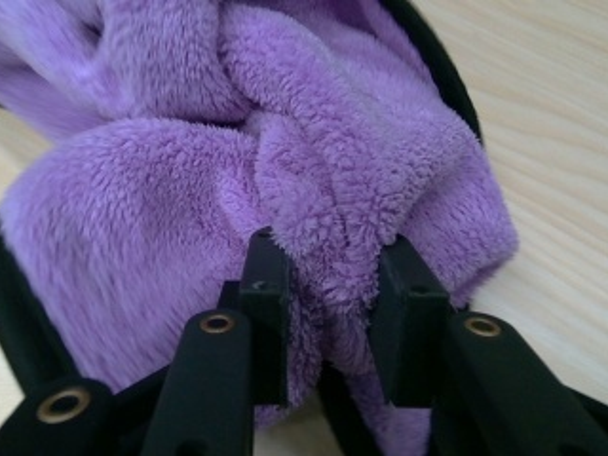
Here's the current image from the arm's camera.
1. Say how far point (x=293, y=377) is from point (x=301, y=86).
A: 1.5cm
B: 3.1cm
C: 6.3cm
D: 12.8cm
C
2. What is the range offset of point (x=553, y=274) behind point (x=219, y=316)?
A: 18.8cm
B: 12.1cm
C: 7.8cm
D: 5.0cm
C
3. dist point (x=553, y=274) to point (x=84, y=388)?
A: 10.3cm
B: 14.8cm
B
4. What is the depth value of point (x=168, y=333)?
A: 8.7cm
B: 16.4cm
C: 4.7cm
A
